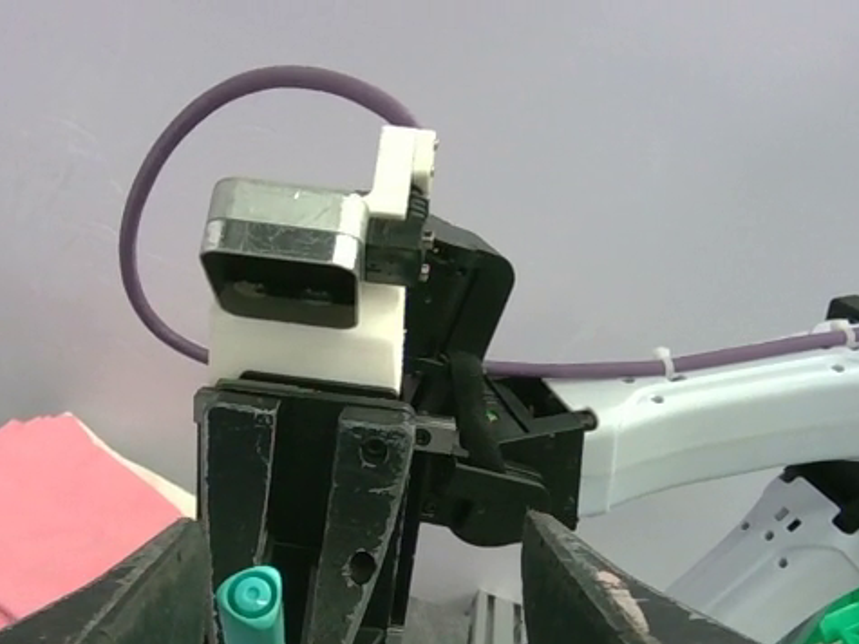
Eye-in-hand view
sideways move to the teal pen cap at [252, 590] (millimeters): left 21
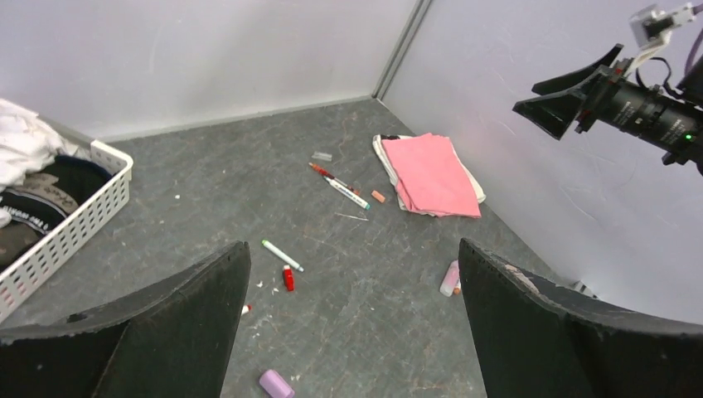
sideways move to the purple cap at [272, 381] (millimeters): left 103
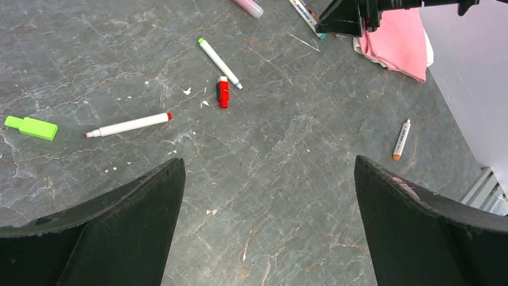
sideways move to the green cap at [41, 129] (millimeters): left 200
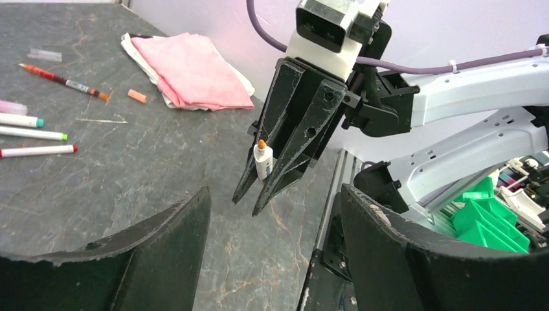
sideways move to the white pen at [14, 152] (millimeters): left 305
